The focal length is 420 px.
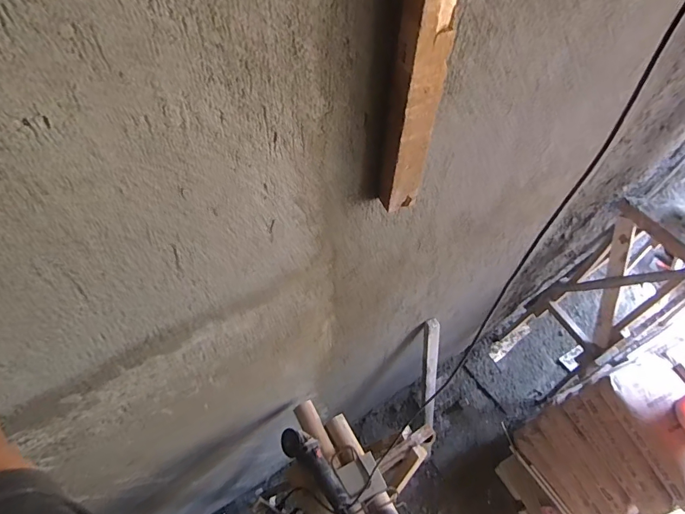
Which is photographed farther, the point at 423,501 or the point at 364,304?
the point at 423,501

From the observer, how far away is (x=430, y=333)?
1660 mm

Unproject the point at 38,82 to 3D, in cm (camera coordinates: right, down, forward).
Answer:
(-24.8, -14.3, 36.3)

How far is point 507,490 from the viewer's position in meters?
2.420

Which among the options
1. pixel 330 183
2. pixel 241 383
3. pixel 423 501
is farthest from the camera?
pixel 423 501

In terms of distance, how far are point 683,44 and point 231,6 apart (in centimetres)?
115.0

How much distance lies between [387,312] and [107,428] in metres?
0.771

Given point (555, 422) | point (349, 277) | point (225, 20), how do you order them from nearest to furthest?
point (225, 20)
point (349, 277)
point (555, 422)

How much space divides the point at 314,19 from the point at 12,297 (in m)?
0.466

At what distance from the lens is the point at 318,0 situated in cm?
42.8

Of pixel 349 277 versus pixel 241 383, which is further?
pixel 241 383

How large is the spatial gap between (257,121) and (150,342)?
0.454 meters

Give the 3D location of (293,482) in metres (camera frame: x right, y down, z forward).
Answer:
(-0.155, 0.729, 1.361)

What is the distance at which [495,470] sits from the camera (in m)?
2.504

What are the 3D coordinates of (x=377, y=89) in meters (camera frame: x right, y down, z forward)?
(0.049, -0.224, 0.567)

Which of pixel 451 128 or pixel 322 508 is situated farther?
pixel 322 508

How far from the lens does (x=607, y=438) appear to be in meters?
1.867

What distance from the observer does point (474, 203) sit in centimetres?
101.8

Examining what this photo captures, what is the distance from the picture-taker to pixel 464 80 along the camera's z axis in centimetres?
64.1

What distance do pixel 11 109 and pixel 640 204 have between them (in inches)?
80.97

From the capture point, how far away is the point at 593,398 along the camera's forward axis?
6.155 feet

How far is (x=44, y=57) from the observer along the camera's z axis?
1.157 feet

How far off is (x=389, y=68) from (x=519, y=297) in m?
2.175
